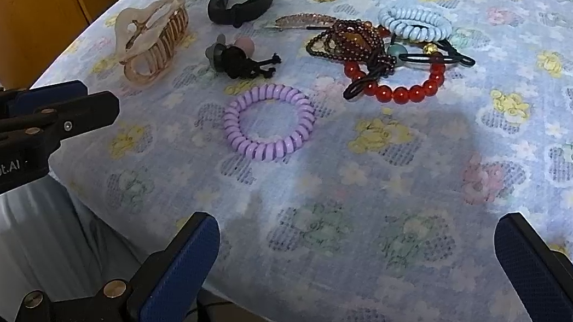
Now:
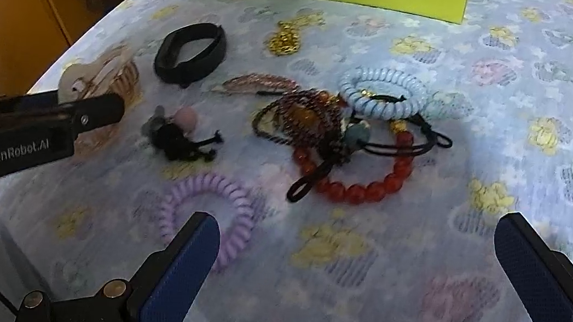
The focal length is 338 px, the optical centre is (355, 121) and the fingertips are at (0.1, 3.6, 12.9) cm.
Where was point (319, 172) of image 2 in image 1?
[369, 78]
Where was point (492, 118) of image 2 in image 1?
[505, 48]
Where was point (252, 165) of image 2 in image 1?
[309, 78]
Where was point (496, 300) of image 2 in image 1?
[523, 178]
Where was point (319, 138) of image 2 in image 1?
[367, 53]
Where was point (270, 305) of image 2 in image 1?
[333, 184]
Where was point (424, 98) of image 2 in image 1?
[450, 29]
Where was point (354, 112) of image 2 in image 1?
[394, 37]
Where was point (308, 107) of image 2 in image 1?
[356, 31]
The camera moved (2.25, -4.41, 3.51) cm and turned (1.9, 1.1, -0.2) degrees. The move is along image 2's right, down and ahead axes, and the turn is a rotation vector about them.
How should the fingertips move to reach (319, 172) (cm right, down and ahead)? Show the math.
Match in image 1: (369, 78)
Lens distortion: small
With the camera's turn undone = (369, 78) rotated by (-1.9, -1.1, 0.2) degrees = (363, 89)
Parallax in y = 89 - 172 = -83 px
Pixels from centre = 89 - 121 = -32 px
Depth = (focal length * move down - pixels from centre * move ahead) / parallax = (338 * (-4.41) - (-32) * 3.51) / (-83) = (-1490.58 - (-112.32)) / (-83) = -1378.26 / (-83) = 16.6 cm
Right of the camera = (x - centre x) * depth / focal length = (319 - 355) * 16.6 / 338 = -1.8 cm
Down from the camera = (y - centre y) * depth / focal length = (172 - 121) * 16.6 / 338 = 2.5 cm
From the fingertips = (right, down, depth) - fingertips = (-1.8, 2.5, 16.6) - (0.1, 3.6, 12.9) = (-1.9, -1.1, 3.7) cm
Is that point where the fingertips would close? no
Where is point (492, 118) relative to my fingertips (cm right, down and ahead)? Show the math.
Match in image 1: (505, 48)
Lens distortion: too large to triangulate
Depth by eye ≈ 19.6 cm
Right of the camera ≈ 8.4 cm
Down from the camera ≈ -0.2 cm
From the fingertips = (right, down, depth) - fingertips = (8.4, -0.2, 19.6) - (0.1, 3.6, 12.9) = (8.3, -3.8, 6.7) cm
Is that point where the fingertips would close? no
